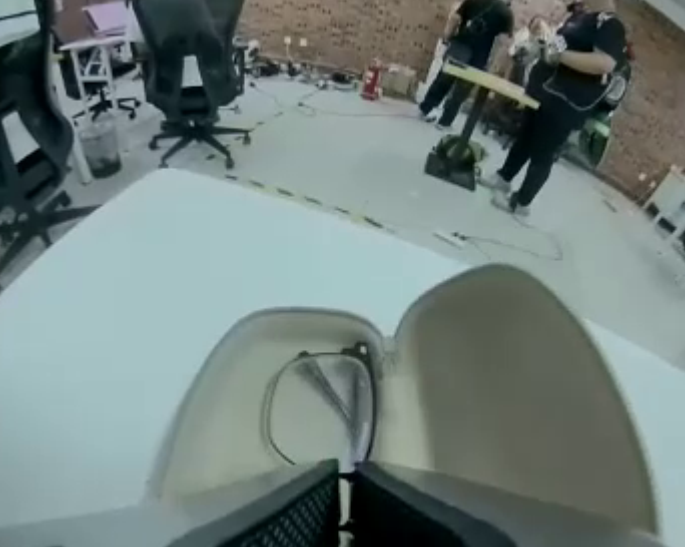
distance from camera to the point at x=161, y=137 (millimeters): 1851
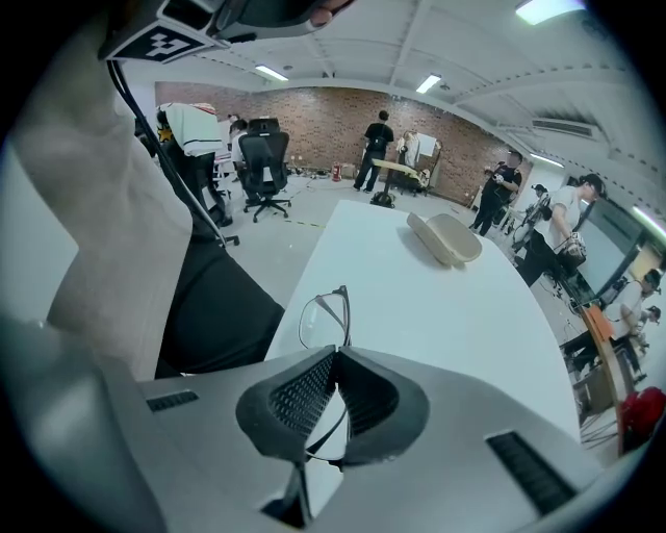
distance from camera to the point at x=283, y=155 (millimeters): 1466
